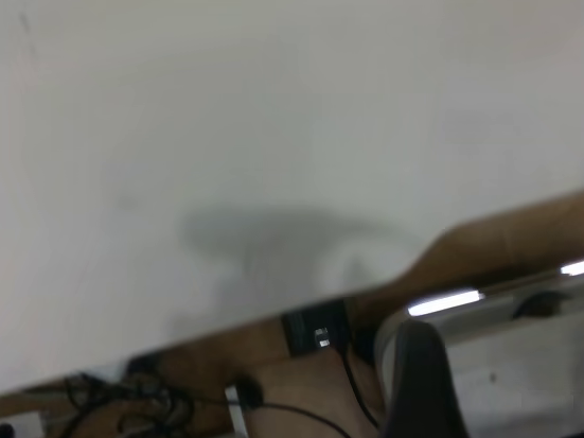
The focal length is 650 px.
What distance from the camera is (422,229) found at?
43.8cm

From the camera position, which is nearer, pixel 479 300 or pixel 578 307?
pixel 578 307

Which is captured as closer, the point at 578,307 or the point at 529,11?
the point at 529,11

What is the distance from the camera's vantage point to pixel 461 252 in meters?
1.33

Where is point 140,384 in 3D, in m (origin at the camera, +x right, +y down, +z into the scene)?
(-0.302, 0.331, 1.317)

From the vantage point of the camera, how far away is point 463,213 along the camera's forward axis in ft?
1.44

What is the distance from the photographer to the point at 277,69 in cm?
43.1

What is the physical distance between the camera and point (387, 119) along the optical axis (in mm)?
434

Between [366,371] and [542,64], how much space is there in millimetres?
978

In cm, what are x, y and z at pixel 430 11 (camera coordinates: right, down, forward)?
(9.2, -13.8, 43.0)

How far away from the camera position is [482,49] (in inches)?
17.00

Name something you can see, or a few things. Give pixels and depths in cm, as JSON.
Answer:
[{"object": "grey case", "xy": [543, 349], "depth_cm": 82.8}, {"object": "wooden floor", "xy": [310, 392], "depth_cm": 132.1}]

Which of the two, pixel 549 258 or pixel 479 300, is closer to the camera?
pixel 479 300

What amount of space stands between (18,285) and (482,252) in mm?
1063

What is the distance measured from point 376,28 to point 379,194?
0.362ft

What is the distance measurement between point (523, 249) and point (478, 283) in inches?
4.55

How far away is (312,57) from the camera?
431 mm

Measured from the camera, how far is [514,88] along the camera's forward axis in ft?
1.42
